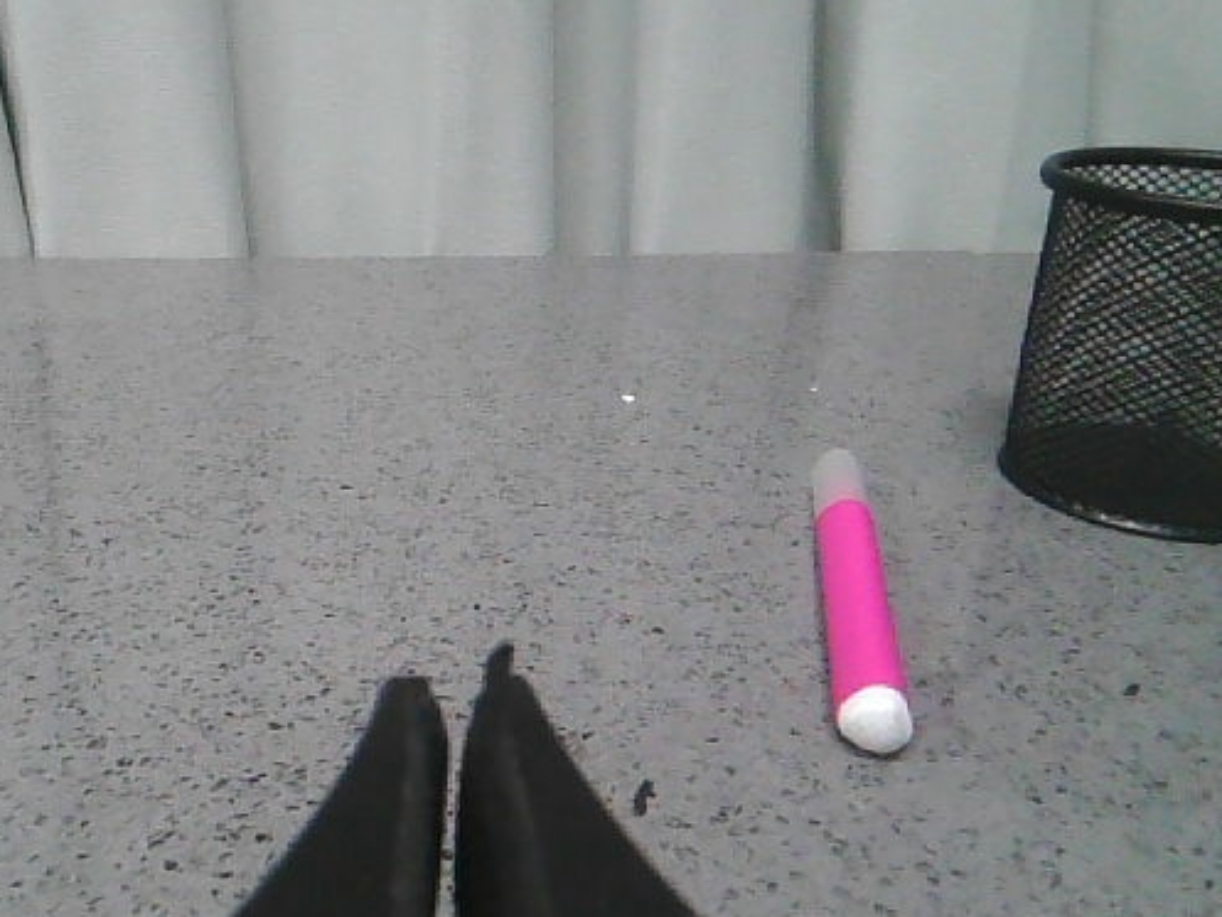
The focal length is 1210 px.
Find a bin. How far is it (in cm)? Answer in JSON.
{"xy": [1137, 347], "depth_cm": 33.8}
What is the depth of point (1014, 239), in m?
0.64
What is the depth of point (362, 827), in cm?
8.4
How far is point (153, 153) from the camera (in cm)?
59.7
